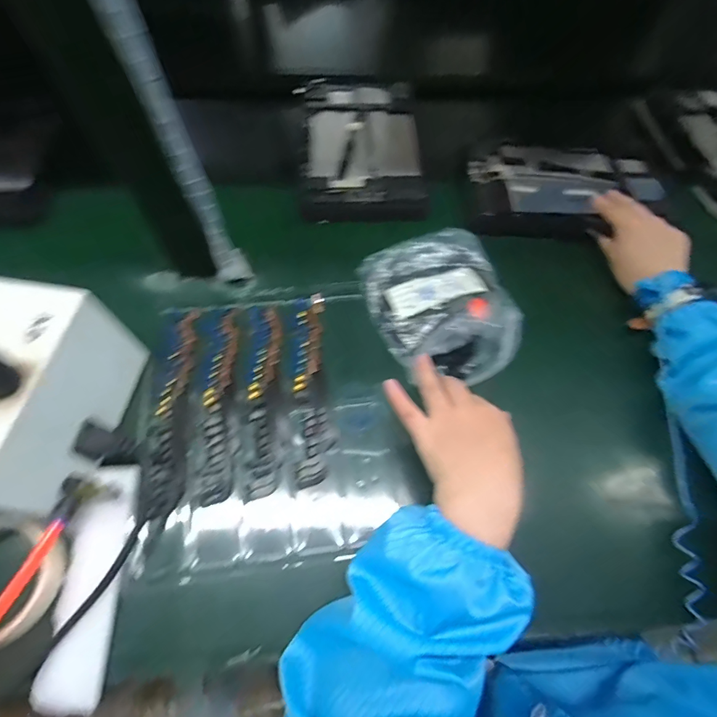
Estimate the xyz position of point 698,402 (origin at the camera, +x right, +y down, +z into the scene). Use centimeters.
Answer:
(29.8, 3.9, 34.5)

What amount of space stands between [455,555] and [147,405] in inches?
11.66

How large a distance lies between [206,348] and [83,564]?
0.200 metres

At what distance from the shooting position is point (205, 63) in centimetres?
89.2

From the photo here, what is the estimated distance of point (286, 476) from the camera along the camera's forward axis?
0.356 metres

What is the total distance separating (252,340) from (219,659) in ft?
0.868

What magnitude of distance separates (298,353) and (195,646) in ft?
0.812

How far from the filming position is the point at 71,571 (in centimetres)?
31.9

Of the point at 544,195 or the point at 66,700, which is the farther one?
the point at 544,195

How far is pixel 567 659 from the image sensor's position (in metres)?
0.368

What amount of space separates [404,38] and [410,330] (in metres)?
1.241

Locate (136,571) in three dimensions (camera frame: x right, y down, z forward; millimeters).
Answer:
(-172, 165, 321)

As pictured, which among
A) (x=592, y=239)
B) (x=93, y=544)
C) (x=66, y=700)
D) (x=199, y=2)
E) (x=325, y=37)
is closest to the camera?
(x=66, y=700)

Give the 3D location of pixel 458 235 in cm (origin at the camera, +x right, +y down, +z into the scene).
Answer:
(11.2, -13.7, 45.7)

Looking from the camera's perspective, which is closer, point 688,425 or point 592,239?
point 688,425

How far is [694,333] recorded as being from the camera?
36.0 cm

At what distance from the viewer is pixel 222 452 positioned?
1.189ft

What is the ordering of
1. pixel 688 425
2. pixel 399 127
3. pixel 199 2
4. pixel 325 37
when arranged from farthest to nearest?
pixel 325 37, pixel 199 2, pixel 399 127, pixel 688 425

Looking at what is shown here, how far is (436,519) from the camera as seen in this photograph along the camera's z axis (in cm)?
26.2

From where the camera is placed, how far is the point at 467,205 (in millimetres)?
529

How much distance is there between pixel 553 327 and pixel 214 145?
90.0cm

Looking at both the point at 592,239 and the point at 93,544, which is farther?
the point at 592,239

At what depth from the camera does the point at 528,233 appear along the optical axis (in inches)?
19.97
